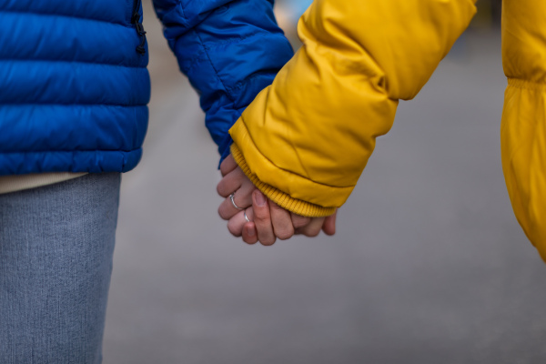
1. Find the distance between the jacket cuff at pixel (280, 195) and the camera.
96.2cm
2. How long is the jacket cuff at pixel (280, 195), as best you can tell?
10.5cm
